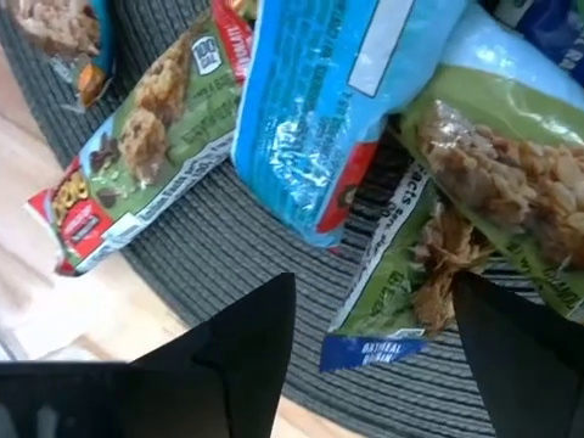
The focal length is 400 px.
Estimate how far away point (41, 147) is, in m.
0.174
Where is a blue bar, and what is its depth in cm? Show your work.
Pixel: (314, 116)
Edge pixels: (254, 46), (385, 119)
Size in the image = sqrt((385 - 254)^2 + (119 - 46)^2) = 150 px
Real size: about 3.4 cm
Distance = focal length * real size / size in the image = 400 * 3.4 / 150 = 9.1 cm
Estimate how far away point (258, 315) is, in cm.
7.8
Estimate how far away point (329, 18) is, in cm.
7.7
